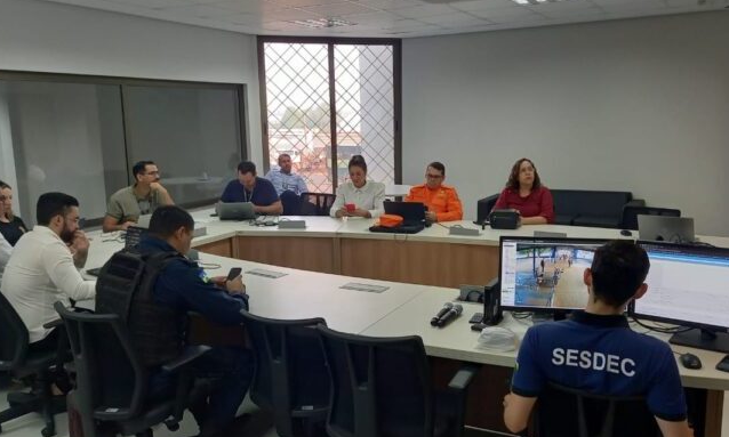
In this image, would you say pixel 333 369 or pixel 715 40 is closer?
pixel 333 369

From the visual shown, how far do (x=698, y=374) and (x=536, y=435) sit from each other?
0.62 metres

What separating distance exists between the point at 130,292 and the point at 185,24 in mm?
4816

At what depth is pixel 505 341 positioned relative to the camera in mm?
2210

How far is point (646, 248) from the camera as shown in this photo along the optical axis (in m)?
2.27

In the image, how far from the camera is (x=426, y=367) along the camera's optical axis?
2.02m

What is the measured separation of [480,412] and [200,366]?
1.33 metres

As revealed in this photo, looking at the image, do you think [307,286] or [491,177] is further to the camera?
[491,177]

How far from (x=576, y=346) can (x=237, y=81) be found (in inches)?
251

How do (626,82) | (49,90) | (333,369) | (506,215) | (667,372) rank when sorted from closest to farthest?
(667,372), (333,369), (506,215), (49,90), (626,82)

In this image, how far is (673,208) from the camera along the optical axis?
263 inches

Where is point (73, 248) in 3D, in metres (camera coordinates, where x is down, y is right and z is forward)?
(0.17, -1.65, 3.45)

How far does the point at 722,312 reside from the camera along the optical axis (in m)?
2.13

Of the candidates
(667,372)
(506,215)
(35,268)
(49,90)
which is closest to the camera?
(667,372)

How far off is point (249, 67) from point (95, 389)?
568cm

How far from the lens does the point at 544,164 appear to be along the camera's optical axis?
740 cm

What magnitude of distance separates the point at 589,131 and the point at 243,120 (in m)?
4.19

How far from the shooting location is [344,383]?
2226mm

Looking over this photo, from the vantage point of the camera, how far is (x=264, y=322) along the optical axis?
2276 mm

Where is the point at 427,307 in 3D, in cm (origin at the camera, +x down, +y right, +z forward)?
(41, 29, 274)

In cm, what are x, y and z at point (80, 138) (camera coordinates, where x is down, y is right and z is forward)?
(-76, -271, 579)

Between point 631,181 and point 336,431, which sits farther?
point 631,181

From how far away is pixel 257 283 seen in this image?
3.24m
